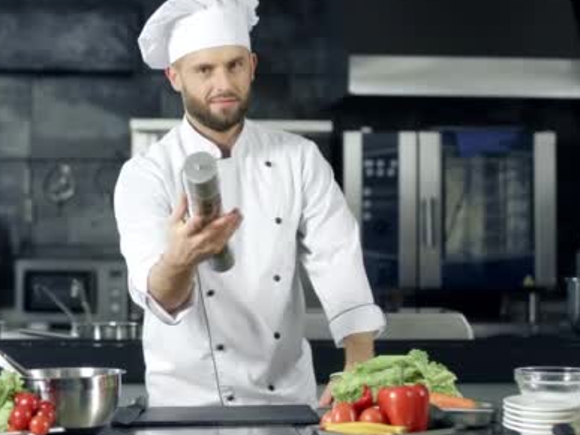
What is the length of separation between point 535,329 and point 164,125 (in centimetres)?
200

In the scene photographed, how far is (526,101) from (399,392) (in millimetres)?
5130

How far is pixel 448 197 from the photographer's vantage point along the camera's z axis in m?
6.76

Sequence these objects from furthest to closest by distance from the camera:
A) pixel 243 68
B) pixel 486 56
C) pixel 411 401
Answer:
1. pixel 486 56
2. pixel 243 68
3. pixel 411 401

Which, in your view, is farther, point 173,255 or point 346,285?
point 346,285

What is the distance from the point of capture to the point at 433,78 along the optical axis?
660 cm

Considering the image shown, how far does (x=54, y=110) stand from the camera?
734 cm

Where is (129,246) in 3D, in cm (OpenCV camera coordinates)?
(-34, 6, 302)

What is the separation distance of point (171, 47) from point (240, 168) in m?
0.33

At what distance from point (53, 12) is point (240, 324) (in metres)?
4.32

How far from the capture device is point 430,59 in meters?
6.59

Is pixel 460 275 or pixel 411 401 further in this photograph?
pixel 460 275

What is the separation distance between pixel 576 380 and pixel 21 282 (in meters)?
4.55

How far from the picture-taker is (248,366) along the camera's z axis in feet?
10.4

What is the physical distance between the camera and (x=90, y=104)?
733 centimetres

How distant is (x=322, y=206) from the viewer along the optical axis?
3.28m

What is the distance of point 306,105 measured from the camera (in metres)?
7.27

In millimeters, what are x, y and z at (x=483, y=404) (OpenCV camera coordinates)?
(363, 351, 2663)

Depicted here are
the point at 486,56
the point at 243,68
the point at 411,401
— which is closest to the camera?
the point at 411,401

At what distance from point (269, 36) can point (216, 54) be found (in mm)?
4254

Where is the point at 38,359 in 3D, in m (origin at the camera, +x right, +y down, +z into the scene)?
(-0.70, 0.40, 3.92)

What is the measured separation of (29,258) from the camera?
7235mm

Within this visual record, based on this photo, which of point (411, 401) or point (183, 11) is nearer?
point (411, 401)
